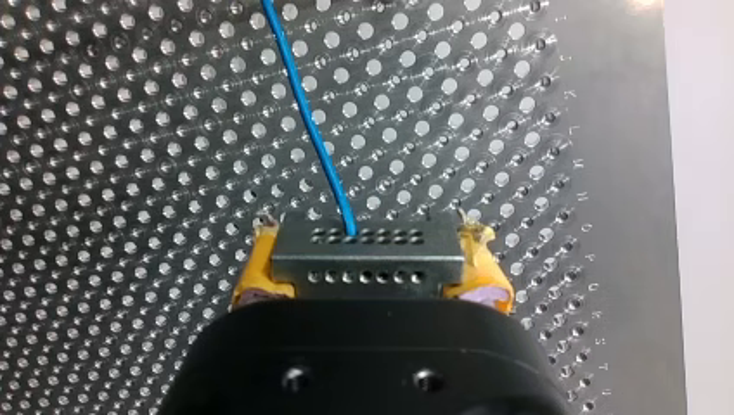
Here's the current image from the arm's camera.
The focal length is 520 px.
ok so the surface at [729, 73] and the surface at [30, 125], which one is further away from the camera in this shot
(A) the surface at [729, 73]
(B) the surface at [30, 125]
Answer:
B
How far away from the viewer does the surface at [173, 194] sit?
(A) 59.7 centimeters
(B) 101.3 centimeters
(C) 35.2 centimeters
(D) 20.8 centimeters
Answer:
C
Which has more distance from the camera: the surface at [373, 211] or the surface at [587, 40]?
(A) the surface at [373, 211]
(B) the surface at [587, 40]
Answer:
A
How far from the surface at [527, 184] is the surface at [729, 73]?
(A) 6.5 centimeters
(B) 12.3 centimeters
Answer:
B
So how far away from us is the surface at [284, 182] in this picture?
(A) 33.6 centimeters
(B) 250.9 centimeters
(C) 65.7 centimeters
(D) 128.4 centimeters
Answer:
A
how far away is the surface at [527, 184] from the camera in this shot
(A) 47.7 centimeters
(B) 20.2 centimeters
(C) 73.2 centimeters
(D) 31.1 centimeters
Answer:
D
